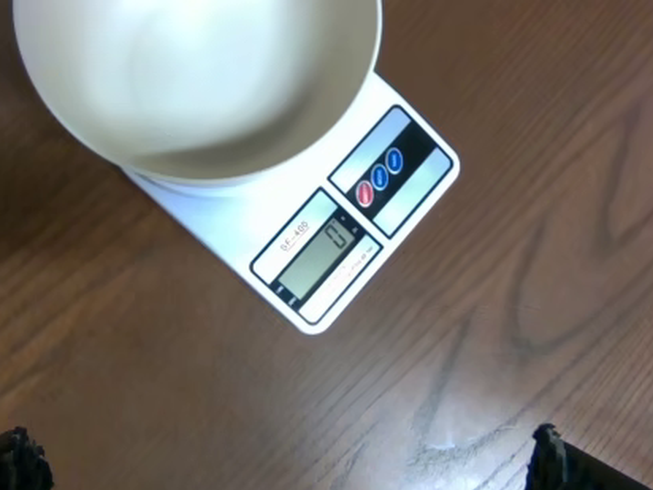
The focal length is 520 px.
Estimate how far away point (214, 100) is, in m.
0.294
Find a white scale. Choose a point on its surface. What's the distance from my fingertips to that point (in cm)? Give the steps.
Where the fingertips would meet: pixel (284, 468), depth ≈ 9.5 cm
White scale: pixel (306, 227), depth ≈ 31.6 cm
Forward = object depth - fingertip depth = 31.6 - 9.5 = 22.1 cm
Right of the fingertips ≈ 1.1 cm
Down from the fingertips ≈ -6.9 cm
Total distance = sqrt(forward^2 + right^2 + down^2) = sqrt(22.1^2 + 1.1^2 + (-6.9)^2) = 23.2 cm
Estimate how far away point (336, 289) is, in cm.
31.8
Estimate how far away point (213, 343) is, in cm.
32.5
